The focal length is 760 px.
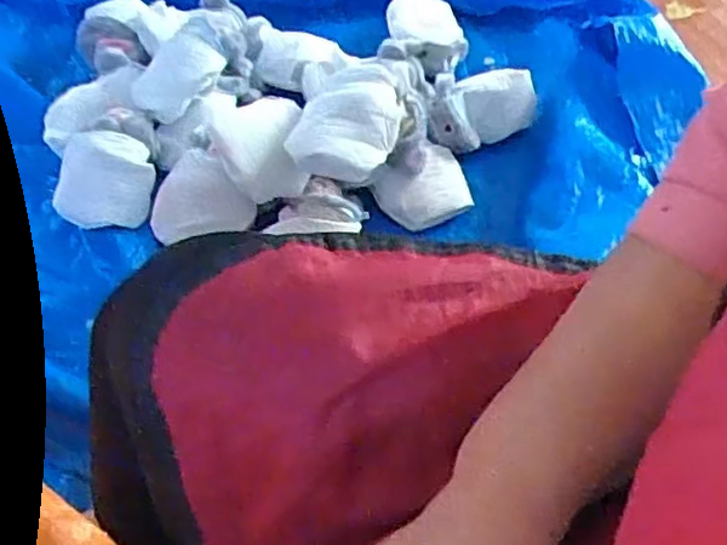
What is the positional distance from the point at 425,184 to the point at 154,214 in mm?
339

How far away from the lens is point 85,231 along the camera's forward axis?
943 mm

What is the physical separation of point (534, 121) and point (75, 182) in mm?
615

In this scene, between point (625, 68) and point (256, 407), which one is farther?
point (625, 68)

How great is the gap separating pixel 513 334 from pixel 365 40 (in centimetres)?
97.0

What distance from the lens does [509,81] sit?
1.019m

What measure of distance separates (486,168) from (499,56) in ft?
0.795

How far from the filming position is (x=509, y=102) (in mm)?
1035

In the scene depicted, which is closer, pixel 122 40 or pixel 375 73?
pixel 375 73

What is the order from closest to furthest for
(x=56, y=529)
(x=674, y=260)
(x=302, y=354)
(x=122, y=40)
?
(x=674, y=260), (x=302, y=354), (x=56, y=529), (x=122, y=40)

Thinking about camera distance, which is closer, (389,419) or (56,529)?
(389,419)

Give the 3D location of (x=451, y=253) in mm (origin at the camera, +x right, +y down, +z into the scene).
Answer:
(47, -10, 409)

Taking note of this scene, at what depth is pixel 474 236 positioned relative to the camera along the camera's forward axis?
101.0 centimetres

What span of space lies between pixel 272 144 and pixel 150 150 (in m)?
0.202

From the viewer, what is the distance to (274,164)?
0.879 metres

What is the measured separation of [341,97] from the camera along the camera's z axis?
87.5 centimetres

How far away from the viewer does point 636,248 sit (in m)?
0.316

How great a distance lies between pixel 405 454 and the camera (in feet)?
1.167

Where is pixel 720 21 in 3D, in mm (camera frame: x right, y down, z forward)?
(590, -416, 1257)

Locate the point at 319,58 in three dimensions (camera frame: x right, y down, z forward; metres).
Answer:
(-0.062, -0.298, 1.059)

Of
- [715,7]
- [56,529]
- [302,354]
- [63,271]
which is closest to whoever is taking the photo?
[302,354]

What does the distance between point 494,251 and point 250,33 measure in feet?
2.446

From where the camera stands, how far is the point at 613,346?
301 mm
